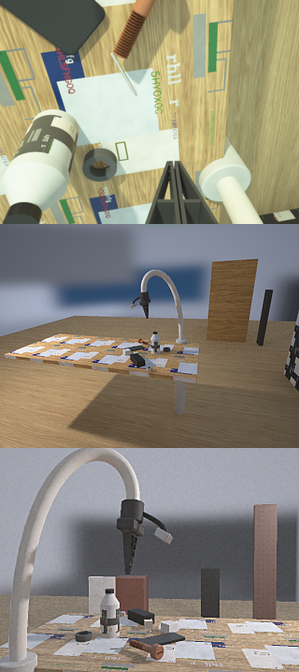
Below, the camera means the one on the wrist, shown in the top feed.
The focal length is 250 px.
For my depth test, please say which of point 264,77 and the bottle @ 40,166 is the farther object.

Between point 264,77 and the bottle @ 40,166, the object deeper in the scene is point 264,77.

Estimate the camera's range to the bolt @ 133,27. Measure in m.

The bolt @ 133,27 appears at a camera distance of 0.275 m.

Point 240,9 is further than point 70,25 by how much in m?

Behind point 70,25, at a greater camera distance, sits point 240,9, by 0.724 m.

Say which is nearer to the lens: point 35,145 or point 47,72.

Point 35,145 and point 47,72 differ in depth, and the closer of them is point 35,145.

